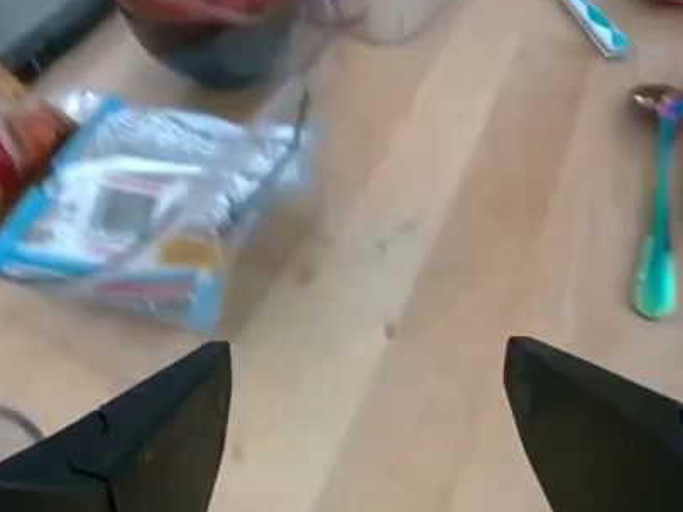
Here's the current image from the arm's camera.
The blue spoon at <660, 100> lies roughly 12 inches from the fingertips.
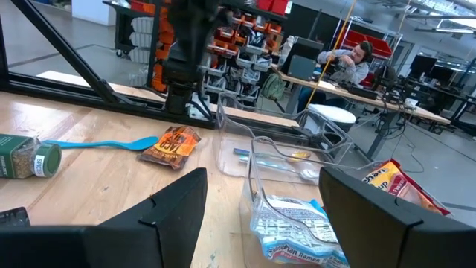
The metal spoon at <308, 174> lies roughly 16 inches from the fingertips.
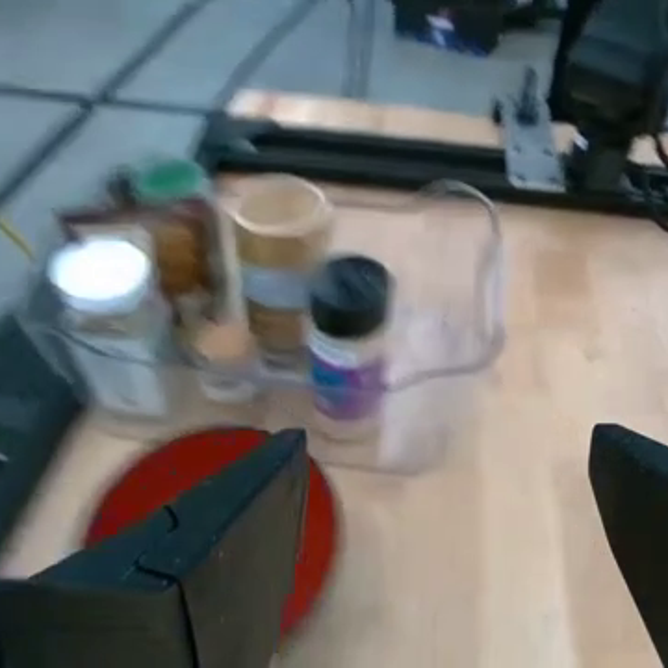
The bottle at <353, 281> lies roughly 8 inches from the fingertips.
